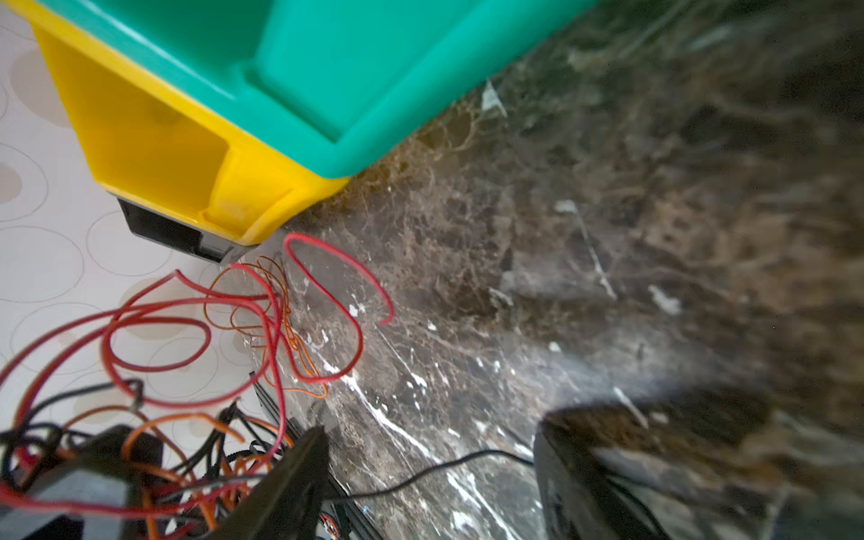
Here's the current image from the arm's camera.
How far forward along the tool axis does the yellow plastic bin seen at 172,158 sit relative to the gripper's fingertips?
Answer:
0.090 metres
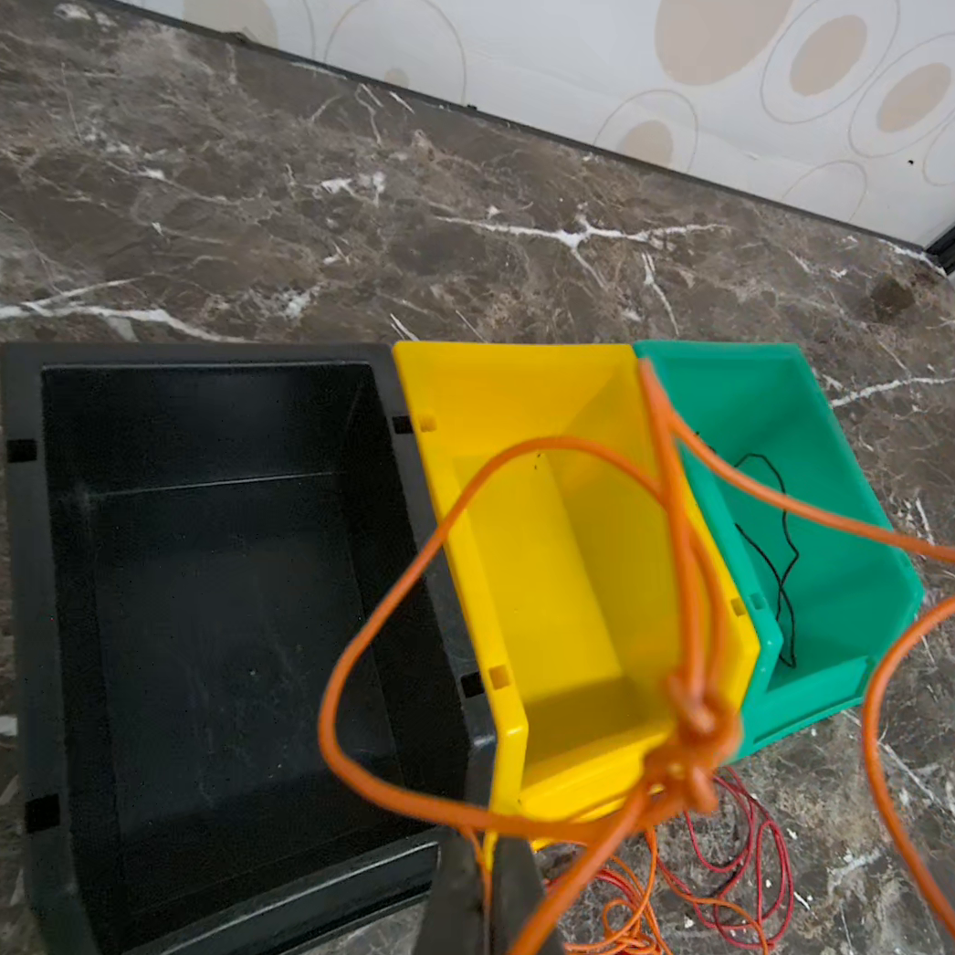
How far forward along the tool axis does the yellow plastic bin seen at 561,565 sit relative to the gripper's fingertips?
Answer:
0.212 metres
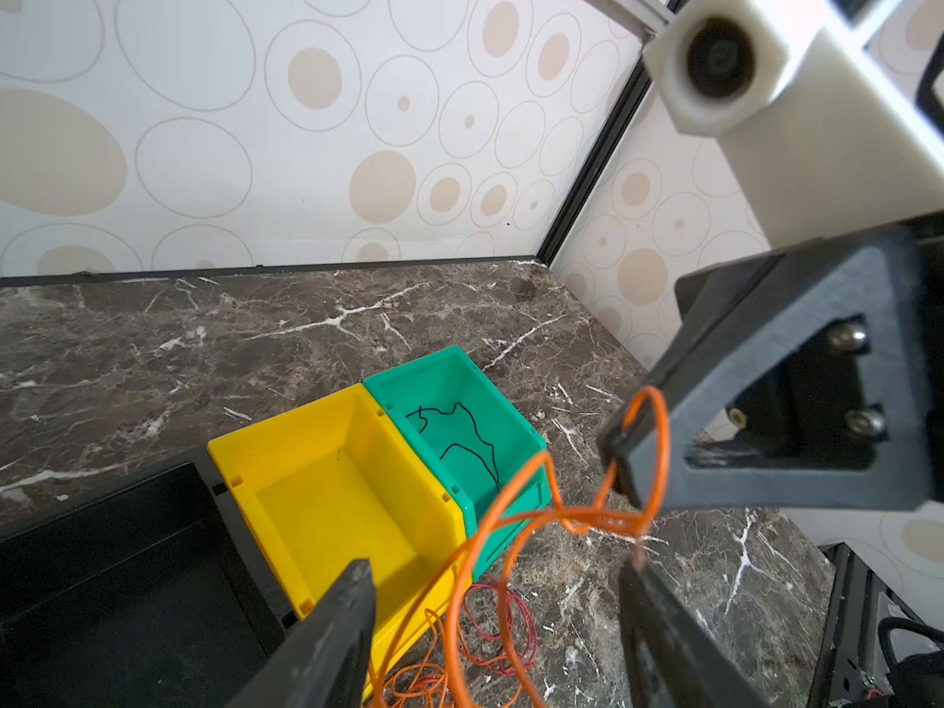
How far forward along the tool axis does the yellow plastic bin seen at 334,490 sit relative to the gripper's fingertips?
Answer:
0.207 metres
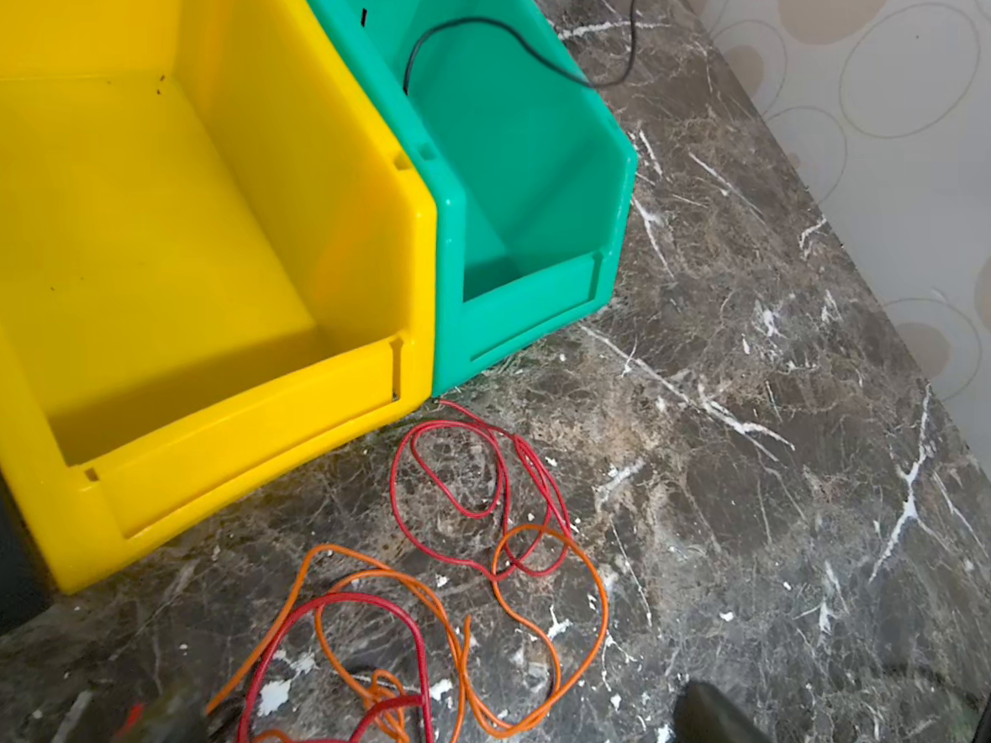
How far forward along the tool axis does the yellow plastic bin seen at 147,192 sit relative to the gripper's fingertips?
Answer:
0.160 metres
